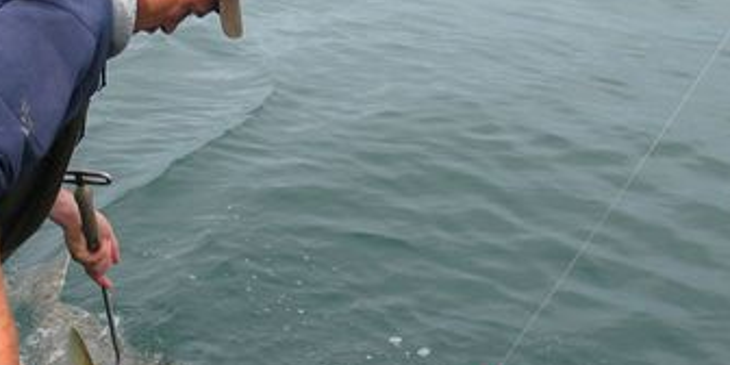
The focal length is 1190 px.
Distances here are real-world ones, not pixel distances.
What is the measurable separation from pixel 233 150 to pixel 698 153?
3923 millimetres

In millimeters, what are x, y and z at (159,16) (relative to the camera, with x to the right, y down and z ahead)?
(-507, -412, 2918)

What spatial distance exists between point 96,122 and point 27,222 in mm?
7695

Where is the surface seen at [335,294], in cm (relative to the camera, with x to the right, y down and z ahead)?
(-19, 72, 771)

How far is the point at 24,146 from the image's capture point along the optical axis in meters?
2.46

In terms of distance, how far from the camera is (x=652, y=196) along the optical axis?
31.5 feet

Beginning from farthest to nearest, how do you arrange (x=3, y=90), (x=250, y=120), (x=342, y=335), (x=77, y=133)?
1. (x=250, y=120)
2. (x=342, y=335)
3. (x=77, y=133)
4. (x=3, y=90)

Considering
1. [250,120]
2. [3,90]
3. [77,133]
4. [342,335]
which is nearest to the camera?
[3,90]

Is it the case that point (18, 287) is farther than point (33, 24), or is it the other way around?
point (18, 287)

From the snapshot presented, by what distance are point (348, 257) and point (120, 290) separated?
163 centimetres

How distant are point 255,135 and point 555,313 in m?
3.70

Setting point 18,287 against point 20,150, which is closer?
point 20,150

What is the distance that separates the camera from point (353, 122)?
35.5 ft

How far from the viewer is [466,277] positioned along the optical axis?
8.17m

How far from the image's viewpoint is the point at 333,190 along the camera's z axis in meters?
9.37

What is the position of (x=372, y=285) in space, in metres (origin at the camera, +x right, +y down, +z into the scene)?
(0.05, 0.68, 7.88)

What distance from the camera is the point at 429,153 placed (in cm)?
1024

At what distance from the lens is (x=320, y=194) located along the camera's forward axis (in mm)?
9283

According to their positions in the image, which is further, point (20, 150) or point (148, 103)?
point (148, 103)

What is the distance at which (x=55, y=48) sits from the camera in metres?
2.48

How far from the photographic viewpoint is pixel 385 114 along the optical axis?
1104cm

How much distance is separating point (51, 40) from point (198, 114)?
848 cm

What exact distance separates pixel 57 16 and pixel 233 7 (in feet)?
2.03
